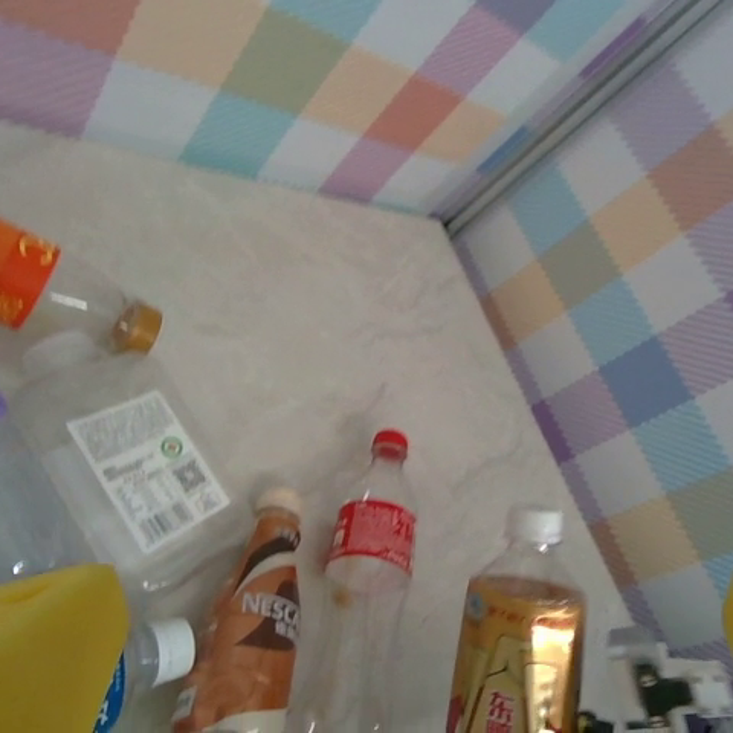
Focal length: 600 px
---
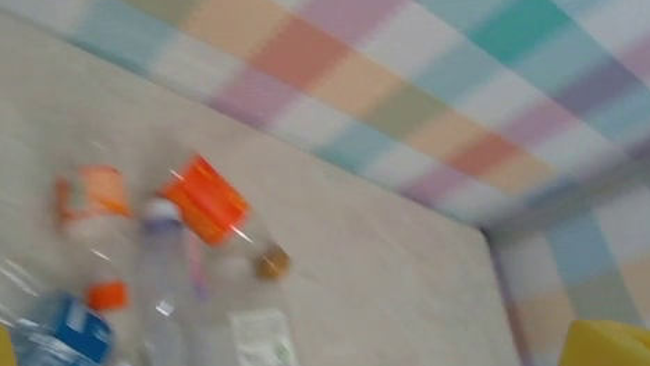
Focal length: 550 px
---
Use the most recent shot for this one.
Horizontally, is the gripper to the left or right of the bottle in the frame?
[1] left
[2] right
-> [2] right
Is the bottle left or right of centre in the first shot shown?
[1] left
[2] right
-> [2] right
